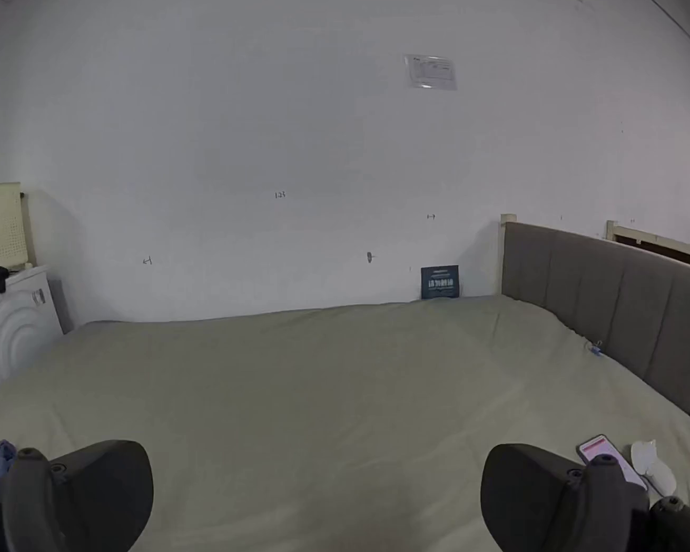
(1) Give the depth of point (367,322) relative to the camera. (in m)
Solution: It's about 1.017 m away.
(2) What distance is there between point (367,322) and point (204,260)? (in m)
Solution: Best guess: 0.728 m.
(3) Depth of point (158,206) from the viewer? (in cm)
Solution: Looks like 110.4 cm.
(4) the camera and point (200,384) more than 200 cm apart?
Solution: No.
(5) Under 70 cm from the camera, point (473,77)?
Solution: No.
